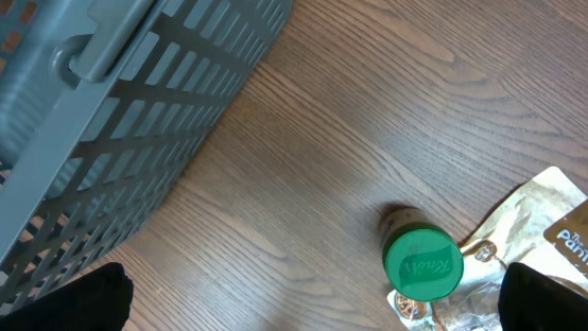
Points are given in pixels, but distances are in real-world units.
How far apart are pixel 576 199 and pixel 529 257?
0.08 m

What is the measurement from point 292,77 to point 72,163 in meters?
0.25

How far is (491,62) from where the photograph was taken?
0.35 meters

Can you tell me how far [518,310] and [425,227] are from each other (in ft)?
0.78

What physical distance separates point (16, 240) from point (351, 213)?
30.0 centimetres

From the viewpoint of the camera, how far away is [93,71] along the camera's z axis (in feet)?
0.45

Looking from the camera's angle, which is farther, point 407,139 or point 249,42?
point 407,139

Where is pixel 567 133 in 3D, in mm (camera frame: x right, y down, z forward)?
(279, -33, 344)

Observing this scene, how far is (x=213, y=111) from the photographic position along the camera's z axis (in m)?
0.32

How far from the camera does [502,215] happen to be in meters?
0.36

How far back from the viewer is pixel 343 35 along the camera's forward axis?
1.218ft

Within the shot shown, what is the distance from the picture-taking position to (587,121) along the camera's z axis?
0.34m

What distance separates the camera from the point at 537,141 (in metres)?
0.35

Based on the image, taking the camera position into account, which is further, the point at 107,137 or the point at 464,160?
the point at 464,160

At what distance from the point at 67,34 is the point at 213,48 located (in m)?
0.30

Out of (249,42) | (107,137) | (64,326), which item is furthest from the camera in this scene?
(249,42)

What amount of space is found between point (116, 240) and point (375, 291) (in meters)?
0.28

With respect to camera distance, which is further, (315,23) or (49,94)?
(49,94)

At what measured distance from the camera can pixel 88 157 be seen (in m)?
0.17

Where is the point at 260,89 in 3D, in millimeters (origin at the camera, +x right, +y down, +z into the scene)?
(-38, -86, 391)

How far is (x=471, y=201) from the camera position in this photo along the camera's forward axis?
364 mm

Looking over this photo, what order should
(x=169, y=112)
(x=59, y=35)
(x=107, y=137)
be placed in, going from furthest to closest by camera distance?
(x=59, y=35), (x=169, y=112), (x=107, y=137)

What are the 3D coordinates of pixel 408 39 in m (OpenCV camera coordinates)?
(0.121, -0.133, 0.361)
